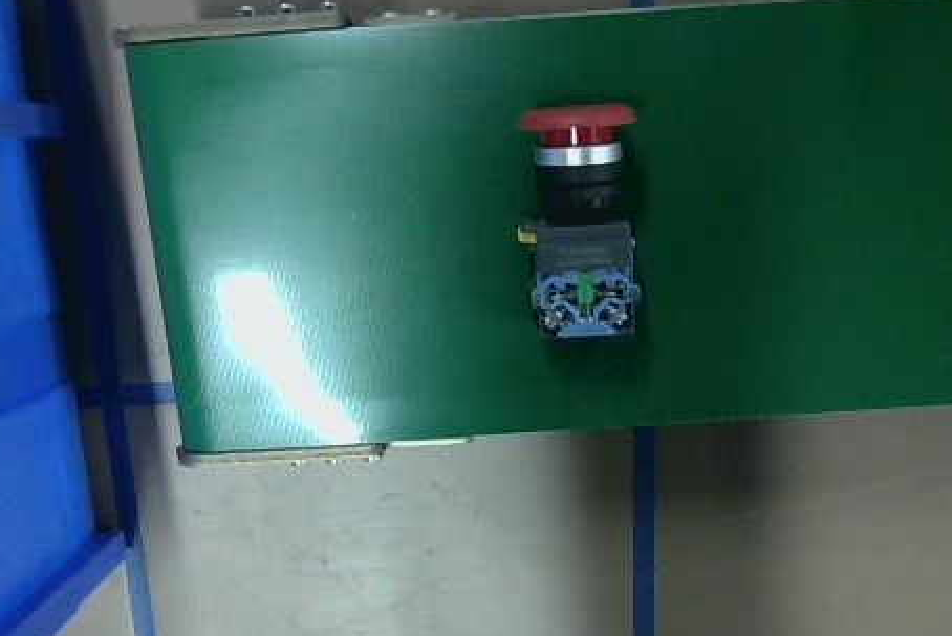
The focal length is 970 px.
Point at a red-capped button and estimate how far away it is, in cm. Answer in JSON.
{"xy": [567, 124], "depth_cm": 33.5}
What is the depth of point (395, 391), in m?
0.369
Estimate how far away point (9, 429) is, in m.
0.375
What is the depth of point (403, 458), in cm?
44.7
